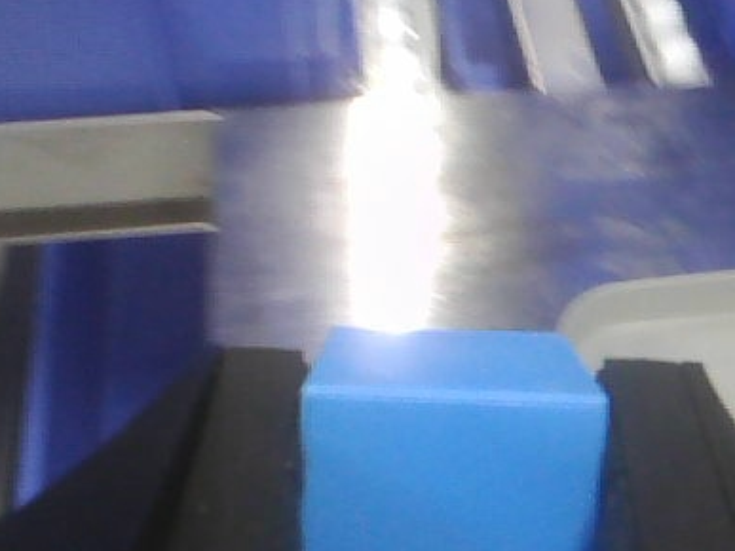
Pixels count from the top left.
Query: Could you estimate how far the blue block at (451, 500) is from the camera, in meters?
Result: 0.106 meters
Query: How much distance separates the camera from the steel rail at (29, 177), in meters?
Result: 0.473 meters
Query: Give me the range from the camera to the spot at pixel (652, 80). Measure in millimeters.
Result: 486 millimeters
